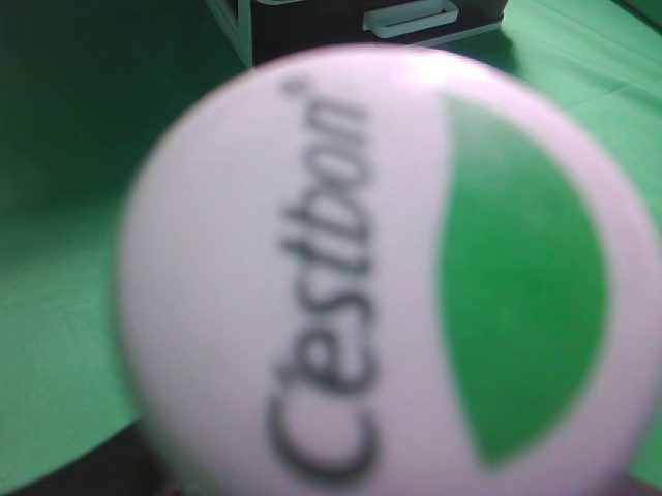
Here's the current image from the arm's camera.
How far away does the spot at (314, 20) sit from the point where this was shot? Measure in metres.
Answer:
0.518 metres.
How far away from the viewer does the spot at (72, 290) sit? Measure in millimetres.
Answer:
398 millimetres.
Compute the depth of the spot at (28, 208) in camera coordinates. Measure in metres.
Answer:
0.432 metres.
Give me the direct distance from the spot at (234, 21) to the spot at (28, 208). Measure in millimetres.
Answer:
291 millimetres.
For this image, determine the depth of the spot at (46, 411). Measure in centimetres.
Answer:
34.8 centimetres.
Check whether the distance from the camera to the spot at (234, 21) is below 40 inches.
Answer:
Yep.
